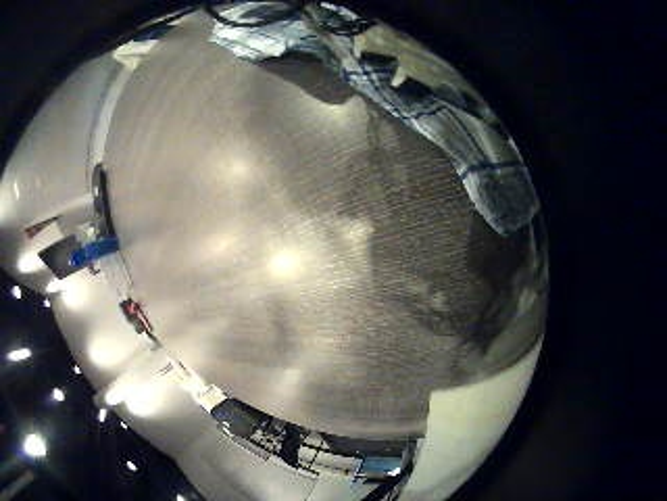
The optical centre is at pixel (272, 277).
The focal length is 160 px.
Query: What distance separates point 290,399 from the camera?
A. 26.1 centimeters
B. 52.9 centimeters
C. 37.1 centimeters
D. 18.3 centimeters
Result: D.
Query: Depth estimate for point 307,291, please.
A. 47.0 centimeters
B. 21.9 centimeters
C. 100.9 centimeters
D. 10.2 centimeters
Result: D.
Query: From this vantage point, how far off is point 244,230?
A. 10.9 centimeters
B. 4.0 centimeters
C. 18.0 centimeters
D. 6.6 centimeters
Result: A.
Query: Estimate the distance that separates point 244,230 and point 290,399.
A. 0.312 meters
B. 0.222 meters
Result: B.
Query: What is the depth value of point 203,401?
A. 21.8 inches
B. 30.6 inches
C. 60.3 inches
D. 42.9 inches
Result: C.
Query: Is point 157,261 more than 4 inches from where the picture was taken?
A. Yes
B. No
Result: A.
